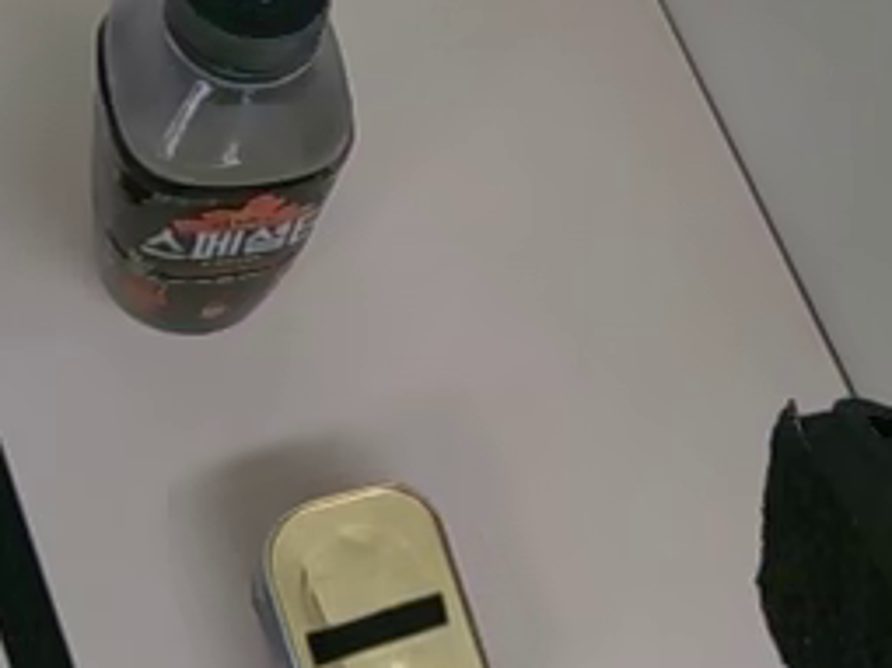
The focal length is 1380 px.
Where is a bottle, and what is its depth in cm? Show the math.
Pixel: (225, 103)
Opposite edges: (99, 122), (351, 122)
Span in pixels = 351 - 99 = 252 px
Physical span ≈ 6.7 cm
Distance from the camera = focal length * physical span / span in pixels = 1380 * 6.7 / 252 = 36.7 cm
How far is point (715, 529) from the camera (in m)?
0.492
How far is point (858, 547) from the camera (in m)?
0.095
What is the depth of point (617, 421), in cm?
49.7
